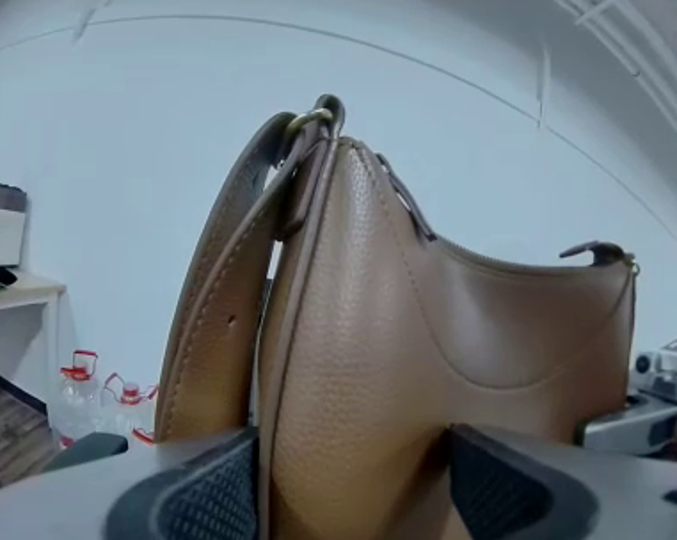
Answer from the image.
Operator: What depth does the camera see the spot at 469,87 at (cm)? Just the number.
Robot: 108.6
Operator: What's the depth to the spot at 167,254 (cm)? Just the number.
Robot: 96.4
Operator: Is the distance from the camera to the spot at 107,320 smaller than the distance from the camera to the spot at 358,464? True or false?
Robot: False
